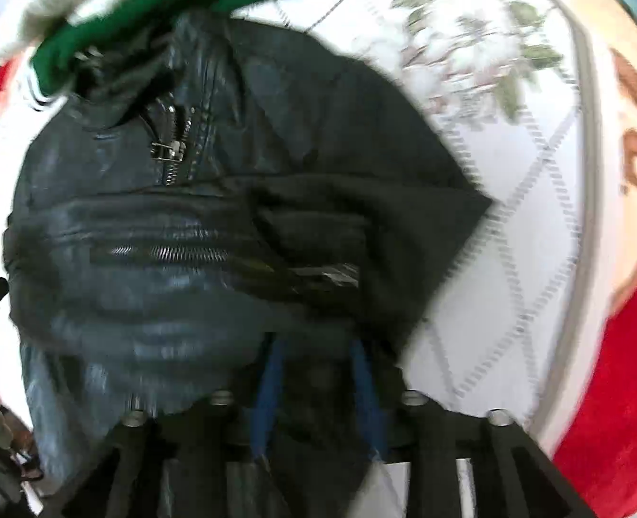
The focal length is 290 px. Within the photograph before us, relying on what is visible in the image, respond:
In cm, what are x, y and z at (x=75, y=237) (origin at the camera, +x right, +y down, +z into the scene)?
(-14.9, -1.4, 13.4)

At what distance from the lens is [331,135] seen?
13.8cm

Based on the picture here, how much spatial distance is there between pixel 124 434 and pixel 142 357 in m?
0.092

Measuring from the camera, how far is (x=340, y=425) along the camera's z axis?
4.76 inches

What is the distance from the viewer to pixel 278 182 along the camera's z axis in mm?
131

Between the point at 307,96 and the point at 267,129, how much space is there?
2.8 centimetres

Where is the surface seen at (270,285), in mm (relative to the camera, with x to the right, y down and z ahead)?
(-21, 12, 128)

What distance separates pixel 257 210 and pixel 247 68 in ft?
0.284

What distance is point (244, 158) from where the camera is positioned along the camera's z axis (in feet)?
0.453

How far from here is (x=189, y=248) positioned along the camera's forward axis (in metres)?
0.129

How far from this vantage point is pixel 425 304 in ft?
0.418

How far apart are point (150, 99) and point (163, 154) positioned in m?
0.042

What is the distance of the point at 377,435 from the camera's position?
0.065 m

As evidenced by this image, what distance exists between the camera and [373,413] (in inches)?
2.82
